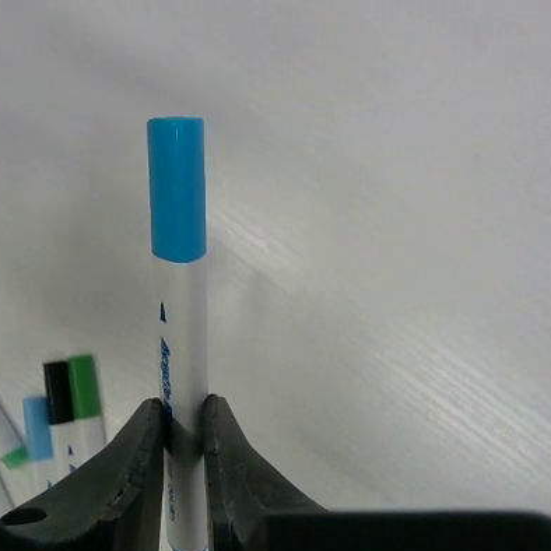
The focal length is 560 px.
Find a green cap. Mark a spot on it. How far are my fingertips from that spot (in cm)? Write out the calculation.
Where the fingertips would meet: at (185, 411), depth ≈ 14.9 cm
Green cap: at (83, 371), depth ≈ 26.2 cm
Ahead = object depth - fingertip depth = 26.2 - 14.9 = 11.3 cm
Right of the fingertips ≈ -5.3 cm
Down from the fingertips ≈ -0.4 cm
Total distance = √(ahead² + right² + down²) = √(11.3² + (-5.3)² + (-0.4)²) = 12.5 cm
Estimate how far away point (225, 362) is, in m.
0.26
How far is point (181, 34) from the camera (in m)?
0.26
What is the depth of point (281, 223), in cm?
25.1
